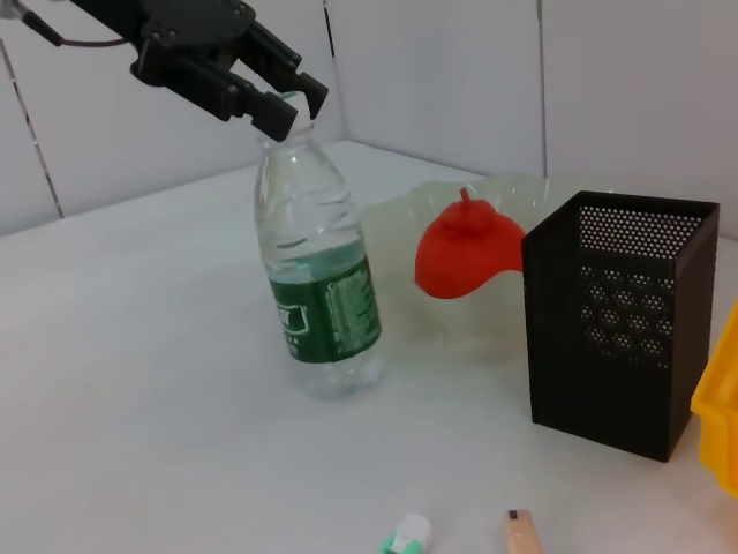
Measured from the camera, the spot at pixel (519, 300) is 17.1 in away.
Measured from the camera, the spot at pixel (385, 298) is 20.5 in away.
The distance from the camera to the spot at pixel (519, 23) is 26.3 in.
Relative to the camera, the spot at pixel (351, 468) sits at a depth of 14.6 in.
